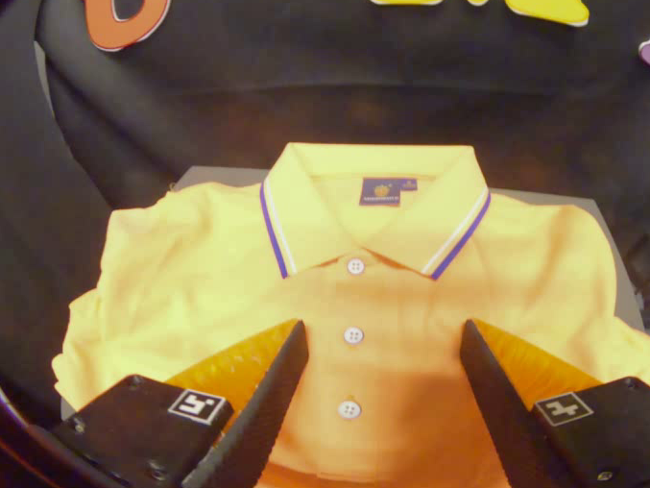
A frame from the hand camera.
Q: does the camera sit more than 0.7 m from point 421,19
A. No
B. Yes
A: A. No
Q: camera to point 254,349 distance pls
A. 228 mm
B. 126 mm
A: B. 126 mm
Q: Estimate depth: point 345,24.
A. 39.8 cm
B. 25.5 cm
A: A. 39.8 cm
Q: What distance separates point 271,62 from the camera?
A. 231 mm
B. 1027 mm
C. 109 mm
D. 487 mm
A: D. 487 mm
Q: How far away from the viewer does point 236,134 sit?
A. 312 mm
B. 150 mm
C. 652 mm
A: C. 652 mm
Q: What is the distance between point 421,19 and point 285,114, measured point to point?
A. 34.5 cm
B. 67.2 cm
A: A. 34.5 cm
